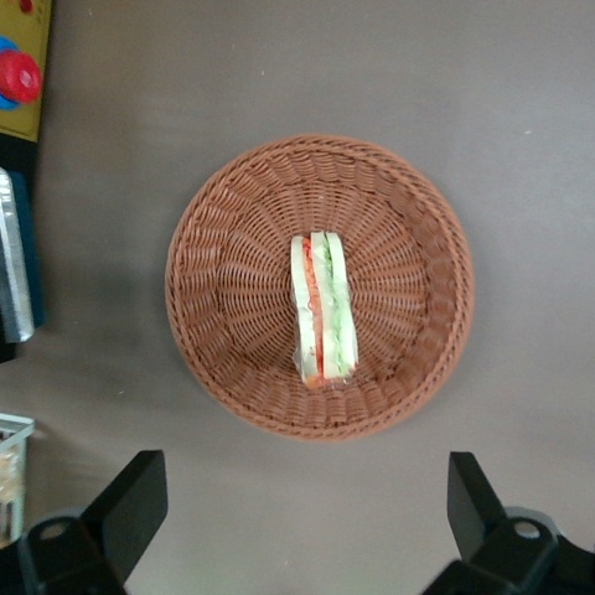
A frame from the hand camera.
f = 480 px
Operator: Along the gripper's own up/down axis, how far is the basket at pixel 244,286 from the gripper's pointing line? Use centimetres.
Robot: up by 1.3
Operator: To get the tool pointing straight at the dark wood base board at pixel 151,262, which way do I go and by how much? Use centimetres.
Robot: Not visible
